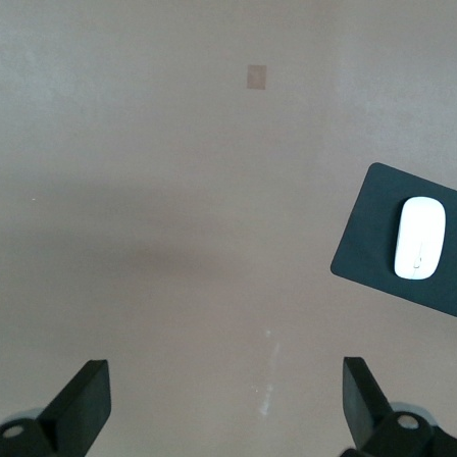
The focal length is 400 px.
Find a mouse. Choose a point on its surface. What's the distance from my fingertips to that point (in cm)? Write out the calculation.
Where the fingertips would meet: at (228, 366), depth ~ 16.4 cm
Mouse: at (420, 235), depth ~ 50.7 cm
Forward = object depth - fingertip depth = 50.7 - 16.4 = 34.3 cm
Right of the fingertips ~ 22.6 cm
Down from the fingertips ~ -3.8 cm
Straight-line distance = sqrt(forward**2 + right**2 + down**2) = sqrt(34.3**2 + 22.6**2 + (-3.8)**2) = 41.3 cm
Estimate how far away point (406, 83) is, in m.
0.502
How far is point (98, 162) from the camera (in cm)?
53.3
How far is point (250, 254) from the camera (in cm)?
54.5
